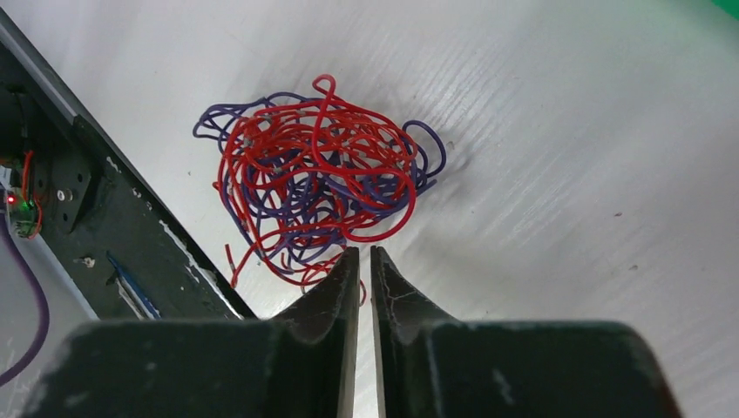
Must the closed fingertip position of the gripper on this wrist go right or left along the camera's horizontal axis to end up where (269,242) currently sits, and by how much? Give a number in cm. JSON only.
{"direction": "left", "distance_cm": 5.4}

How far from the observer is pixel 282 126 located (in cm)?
15.6

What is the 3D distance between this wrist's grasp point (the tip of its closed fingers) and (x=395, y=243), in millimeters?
36

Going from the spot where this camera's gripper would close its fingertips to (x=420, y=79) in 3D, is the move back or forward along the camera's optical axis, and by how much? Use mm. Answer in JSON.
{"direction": "forward", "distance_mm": 18}

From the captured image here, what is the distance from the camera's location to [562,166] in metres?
0.15

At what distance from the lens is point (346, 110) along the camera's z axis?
0.15 m

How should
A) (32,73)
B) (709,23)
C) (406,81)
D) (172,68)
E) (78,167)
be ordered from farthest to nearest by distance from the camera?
(32,73) > (78,167) > (172,68) > (406,81) > (709,23)

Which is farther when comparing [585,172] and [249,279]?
[249,279]

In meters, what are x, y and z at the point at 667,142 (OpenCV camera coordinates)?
(0.106, -0.024, 0.132)

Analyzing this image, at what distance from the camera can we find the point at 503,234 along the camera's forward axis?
16.0 cm

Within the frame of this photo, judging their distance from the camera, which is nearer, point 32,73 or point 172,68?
point 172,68

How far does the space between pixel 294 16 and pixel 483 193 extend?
5.12 inches

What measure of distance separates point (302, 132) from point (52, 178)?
0.26 m

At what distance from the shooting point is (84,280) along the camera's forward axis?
298 mm

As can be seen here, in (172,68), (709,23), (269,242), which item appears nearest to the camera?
(709,23)

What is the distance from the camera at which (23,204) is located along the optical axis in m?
0.31

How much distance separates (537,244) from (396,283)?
82 millimetres

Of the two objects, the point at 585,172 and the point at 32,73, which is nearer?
the point at 585,172

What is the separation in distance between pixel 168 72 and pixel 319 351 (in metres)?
0.25

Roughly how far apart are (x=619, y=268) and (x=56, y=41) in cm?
39.4

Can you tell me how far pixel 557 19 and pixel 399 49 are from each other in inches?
2.53

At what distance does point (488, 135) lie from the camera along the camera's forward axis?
0.519 ft

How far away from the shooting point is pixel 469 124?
0.528ft

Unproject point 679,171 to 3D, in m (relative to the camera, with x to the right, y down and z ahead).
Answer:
(0.110, -0.014, 0.132)

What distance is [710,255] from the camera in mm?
131

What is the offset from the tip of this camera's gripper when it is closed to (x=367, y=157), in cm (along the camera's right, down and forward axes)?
(0.1, -3.9, 1.0)

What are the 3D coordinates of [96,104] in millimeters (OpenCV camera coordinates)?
(-199, -77, 274)
